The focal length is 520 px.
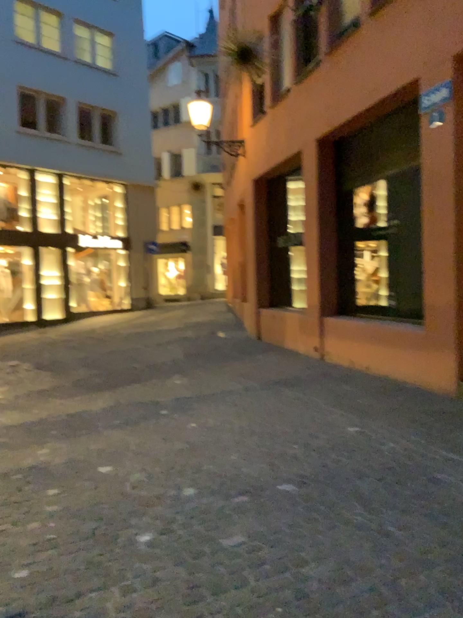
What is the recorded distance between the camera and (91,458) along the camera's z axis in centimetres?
409

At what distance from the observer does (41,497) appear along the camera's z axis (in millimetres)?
3355

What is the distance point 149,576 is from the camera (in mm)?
2336

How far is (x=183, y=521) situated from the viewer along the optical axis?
284 cm

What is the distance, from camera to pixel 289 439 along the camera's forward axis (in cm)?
410

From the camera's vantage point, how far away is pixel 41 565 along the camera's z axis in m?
2.53

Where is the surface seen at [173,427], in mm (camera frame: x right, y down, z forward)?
(-521, 1144, 4727)

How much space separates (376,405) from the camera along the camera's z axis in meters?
4.90

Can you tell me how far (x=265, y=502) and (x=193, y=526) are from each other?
0.47 metres

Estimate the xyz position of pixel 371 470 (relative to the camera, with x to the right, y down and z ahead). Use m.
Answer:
(0.91, 1.09, 3.35)

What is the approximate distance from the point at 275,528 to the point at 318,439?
144 cm

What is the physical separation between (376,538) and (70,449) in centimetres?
281

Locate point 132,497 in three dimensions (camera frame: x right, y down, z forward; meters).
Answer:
(-0.61, 1.22, 3.24)

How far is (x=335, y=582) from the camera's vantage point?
7.16ft

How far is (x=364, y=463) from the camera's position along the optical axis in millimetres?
3473
